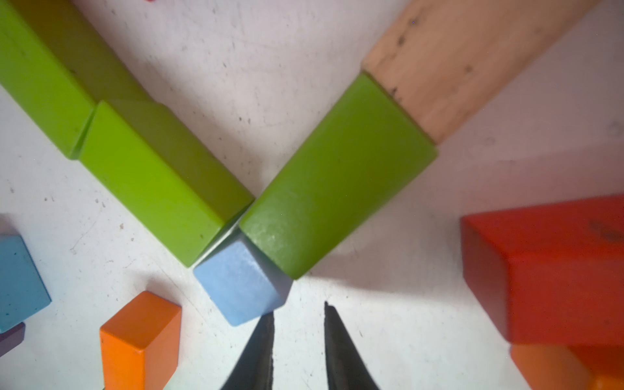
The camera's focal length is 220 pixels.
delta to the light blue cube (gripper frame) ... Left 2.5 cm / up 2.1 cm / back 0.2 cm
